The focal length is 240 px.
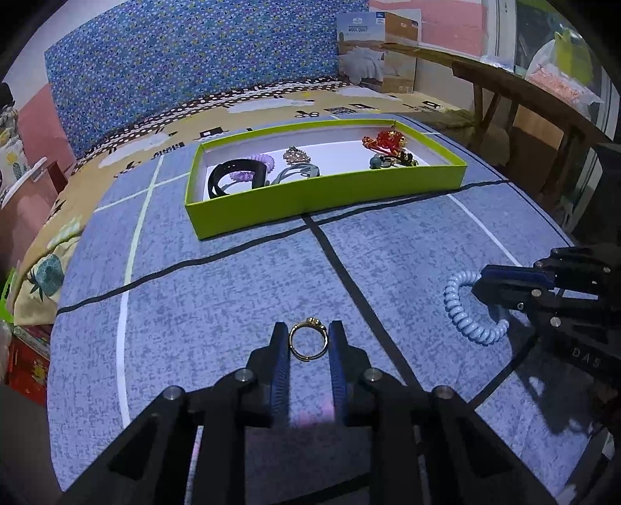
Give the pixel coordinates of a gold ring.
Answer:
(309, 342)

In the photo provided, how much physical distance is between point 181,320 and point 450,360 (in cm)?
16.1

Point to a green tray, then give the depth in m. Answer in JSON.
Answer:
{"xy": [322, 194], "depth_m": 0.181}

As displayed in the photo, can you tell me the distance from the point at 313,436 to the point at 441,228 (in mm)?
181

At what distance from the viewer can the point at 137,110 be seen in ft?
2.669

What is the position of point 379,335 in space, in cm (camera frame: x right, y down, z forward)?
(4.0, 3.7, 12.3)

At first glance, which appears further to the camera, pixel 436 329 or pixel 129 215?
pixel 129 215

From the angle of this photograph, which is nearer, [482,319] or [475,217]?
[482,319]

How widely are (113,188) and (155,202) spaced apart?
14.3cm

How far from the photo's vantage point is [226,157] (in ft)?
0.874

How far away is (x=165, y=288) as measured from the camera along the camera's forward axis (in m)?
0.148

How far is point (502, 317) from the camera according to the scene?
0.120 m

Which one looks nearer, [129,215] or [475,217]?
[475,217]

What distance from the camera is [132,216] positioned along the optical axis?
0.211m

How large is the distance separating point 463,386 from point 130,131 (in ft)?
4.643

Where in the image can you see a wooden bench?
(524,93)

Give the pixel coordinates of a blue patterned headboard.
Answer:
(194, 58)

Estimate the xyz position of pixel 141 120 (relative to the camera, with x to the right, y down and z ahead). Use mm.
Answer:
(-892, -789, 867)

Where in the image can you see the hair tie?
(464, 307)

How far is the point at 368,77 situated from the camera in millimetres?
990

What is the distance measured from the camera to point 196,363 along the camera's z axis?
11.5 cm

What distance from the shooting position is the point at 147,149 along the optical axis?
568 mm
